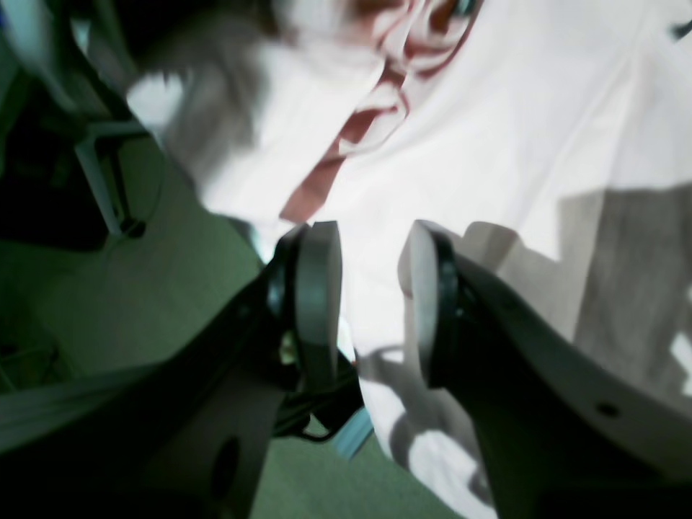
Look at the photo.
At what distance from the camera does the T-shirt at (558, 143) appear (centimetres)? 17.2 cm
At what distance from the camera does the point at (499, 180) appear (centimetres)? 18.0 cm
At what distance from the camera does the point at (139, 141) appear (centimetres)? 137.8 cm
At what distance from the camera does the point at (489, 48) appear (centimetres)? 17.9 cm
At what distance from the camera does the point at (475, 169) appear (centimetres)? 18.3 cm
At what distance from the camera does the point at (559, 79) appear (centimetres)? 17.2 cm
